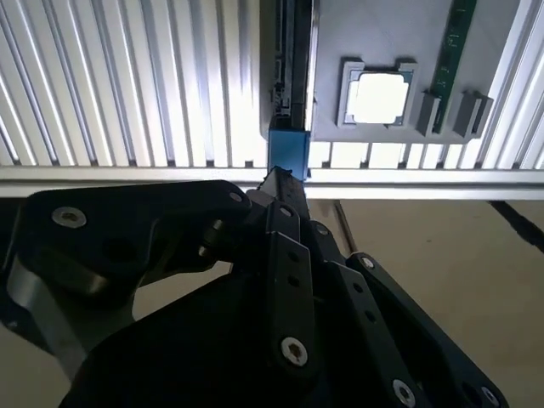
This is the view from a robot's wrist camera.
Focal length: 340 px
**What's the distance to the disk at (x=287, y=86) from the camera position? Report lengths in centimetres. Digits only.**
15.8

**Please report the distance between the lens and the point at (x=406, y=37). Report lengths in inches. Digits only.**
10.9

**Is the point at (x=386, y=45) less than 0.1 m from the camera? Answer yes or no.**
no

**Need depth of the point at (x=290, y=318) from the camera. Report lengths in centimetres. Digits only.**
6.9

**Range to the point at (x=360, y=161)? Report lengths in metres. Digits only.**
0.348

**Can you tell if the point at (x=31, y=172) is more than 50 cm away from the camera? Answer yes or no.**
no

